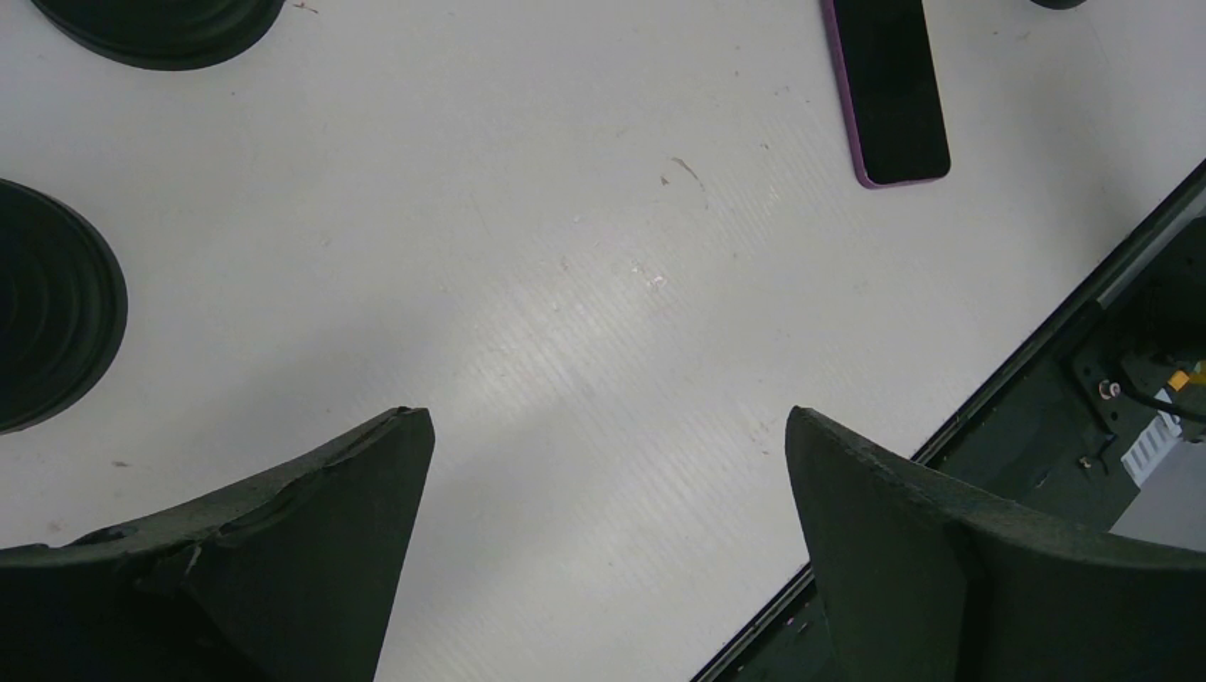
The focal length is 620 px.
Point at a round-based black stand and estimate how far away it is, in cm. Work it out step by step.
Position in the image: (60, 273)
Endpoints: (63, 205), (63, 409)
Span in the image = 409 - 205 = 204 px
Physical span ~ 9.2 cm
Distance from the camera = focal length * physical span / span in the image = 620 * 9.2 / 204 = 28.0 cm
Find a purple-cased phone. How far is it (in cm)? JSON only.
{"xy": [868, 183], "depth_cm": 39.4}
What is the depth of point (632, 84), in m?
0.36
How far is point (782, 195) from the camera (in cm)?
38.0
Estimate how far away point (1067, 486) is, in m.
0.43
